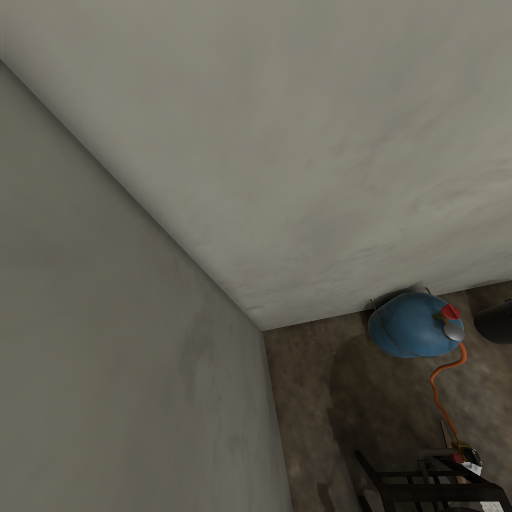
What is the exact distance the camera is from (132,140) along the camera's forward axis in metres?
0.22

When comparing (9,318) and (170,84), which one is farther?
(170,84)

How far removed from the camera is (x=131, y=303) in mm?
234

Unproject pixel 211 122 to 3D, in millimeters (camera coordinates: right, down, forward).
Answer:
(-50, -150, 219)

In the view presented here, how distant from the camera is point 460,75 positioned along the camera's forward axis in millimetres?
220

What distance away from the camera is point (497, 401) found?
105.1cm

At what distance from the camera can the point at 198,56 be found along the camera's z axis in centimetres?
17.3

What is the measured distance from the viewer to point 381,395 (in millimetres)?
1144

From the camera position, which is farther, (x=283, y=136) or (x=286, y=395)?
(x=286, y=395)

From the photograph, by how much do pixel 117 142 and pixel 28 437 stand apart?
0.863 feet

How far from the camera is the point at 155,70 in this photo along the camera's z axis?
176 millimetres

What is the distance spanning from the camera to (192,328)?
373 millimetres

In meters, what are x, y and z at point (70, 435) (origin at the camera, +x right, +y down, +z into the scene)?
(-0.138, 0.134, 0.145)

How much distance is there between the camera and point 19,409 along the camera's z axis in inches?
4.81

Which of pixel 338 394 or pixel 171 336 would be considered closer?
pixel 171 336

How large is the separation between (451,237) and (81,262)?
0.85 m

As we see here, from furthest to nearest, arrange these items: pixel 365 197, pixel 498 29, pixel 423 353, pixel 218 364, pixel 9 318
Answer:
1. pixel 423 353
2. pixel 218 364
3. pixel 365 197
4. pixel 498 29
5. pixel 9 318

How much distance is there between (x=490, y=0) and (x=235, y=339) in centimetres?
75.5

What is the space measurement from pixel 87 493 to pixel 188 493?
0.581ft

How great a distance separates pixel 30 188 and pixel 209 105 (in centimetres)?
17.6

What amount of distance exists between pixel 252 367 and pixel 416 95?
2.977ft

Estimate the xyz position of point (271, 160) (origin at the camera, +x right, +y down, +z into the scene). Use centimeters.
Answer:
(2.2, -13.3, 27.1)

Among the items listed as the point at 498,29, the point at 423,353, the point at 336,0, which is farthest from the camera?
the point at 423,353
